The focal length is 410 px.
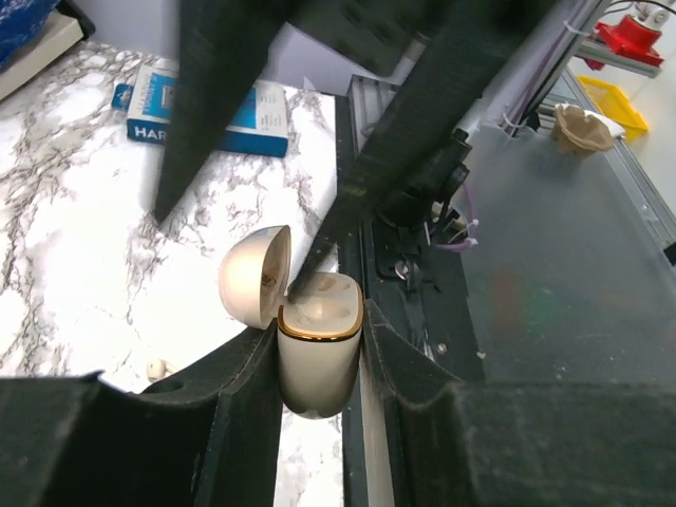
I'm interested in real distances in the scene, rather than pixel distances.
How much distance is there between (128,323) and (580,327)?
51.1 cm

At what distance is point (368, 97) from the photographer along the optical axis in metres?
0.69

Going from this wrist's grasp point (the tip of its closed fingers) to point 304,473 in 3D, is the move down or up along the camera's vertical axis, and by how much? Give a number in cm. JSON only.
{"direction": "down", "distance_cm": 15.7}

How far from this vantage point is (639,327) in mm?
540

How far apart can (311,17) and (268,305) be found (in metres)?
0.09

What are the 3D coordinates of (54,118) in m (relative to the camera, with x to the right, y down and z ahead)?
(-0.338, -0.165, 0.483)

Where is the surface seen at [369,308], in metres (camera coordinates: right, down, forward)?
(0.009, 0.016, 0.133)

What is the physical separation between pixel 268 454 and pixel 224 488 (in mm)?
41

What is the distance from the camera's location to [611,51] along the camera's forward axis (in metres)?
1.12

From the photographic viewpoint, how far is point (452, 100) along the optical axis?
85 mm

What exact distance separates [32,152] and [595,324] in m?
0.69

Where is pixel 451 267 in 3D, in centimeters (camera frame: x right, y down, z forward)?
(13.7, 1.1, 51.2)

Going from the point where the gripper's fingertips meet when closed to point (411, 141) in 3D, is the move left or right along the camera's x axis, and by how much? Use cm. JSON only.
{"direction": "right", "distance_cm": 2.2}

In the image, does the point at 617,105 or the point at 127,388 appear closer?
the point at 127,388

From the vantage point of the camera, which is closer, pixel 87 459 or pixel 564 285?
pixel 87 459

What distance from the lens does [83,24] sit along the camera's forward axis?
1.853ft

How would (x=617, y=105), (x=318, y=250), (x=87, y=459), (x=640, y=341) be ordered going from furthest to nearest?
(x=617, y=105)
(x=640, y=341)
(x=318, y=250)
(x=87, y=459)

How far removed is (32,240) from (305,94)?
0.43 m

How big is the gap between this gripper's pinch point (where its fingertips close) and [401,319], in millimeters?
311

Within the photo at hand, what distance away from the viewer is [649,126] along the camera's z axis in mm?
2406

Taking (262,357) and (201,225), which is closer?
(262,357)

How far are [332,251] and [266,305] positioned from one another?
0.077 feet

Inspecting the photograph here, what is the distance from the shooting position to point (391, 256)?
489mm

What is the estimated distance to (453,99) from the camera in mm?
85

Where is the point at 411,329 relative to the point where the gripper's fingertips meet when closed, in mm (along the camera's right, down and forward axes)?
(82, 57, 295)

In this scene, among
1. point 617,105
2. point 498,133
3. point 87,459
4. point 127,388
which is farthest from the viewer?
point 617,105

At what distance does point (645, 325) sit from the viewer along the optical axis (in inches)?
21.50
